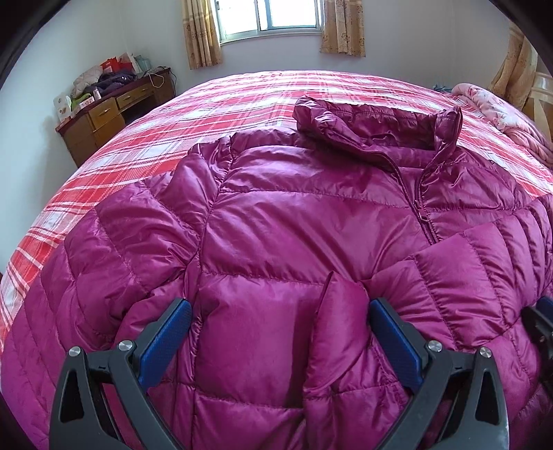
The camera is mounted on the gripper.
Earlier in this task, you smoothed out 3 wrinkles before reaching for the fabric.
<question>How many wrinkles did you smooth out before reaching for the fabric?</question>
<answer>3 wrinkles</answer>
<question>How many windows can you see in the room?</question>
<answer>There is one window in view.</answer>
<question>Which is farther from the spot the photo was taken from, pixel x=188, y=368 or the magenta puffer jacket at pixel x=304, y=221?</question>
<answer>magenta puffer jacket at pixel x=304, y=221</answer>
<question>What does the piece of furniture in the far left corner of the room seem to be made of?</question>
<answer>It seems to be made of wood.</answer>
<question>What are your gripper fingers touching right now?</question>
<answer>a purple puffer jacket</answer>
